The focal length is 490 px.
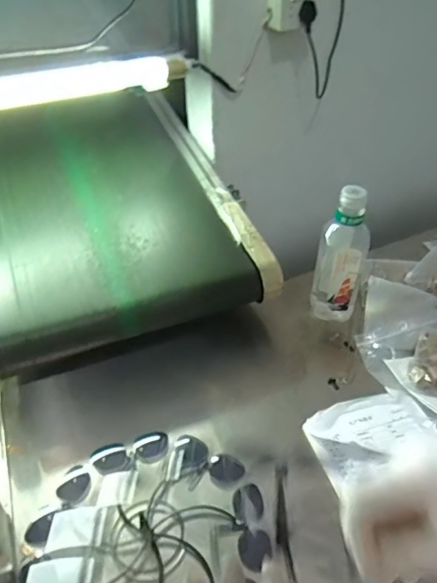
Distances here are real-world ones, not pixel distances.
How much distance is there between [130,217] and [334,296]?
0.378 metres

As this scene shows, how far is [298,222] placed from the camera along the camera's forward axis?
118.5cm

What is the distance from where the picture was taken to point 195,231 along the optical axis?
2.791 ft

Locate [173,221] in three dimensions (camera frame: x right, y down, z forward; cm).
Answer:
(-7.8, -12.1, 85.5)

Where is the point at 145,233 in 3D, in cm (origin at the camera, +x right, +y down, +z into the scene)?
(-12.2, -9.7, 83.4)

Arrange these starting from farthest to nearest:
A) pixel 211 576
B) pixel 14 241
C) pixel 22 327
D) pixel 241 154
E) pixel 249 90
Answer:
pixel 241 154
pixel 249 90
pixel 14 241
pixel 22 327
pixel 211 576

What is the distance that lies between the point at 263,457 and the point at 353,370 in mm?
231

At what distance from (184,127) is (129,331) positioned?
1.685 ft

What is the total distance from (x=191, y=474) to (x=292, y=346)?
0.282m

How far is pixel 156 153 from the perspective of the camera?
1.012 meters

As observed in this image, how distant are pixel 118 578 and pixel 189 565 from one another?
80 mm

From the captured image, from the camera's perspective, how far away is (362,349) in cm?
80.8

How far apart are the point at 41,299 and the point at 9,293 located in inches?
1.87

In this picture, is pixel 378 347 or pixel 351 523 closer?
pixel 351 523

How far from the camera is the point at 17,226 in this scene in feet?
2.703

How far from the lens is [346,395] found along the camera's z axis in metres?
0.754

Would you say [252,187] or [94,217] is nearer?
[94,217]

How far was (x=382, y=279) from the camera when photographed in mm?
892

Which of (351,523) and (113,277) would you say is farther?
(113,277)

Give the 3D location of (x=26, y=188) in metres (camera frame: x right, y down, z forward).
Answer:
(-0.343, -0.184, 0.891)

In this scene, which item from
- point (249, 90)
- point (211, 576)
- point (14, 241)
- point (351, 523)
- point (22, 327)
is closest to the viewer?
point (351, 523)

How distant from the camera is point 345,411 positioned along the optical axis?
2.371 ft

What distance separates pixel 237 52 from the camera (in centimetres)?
89.7
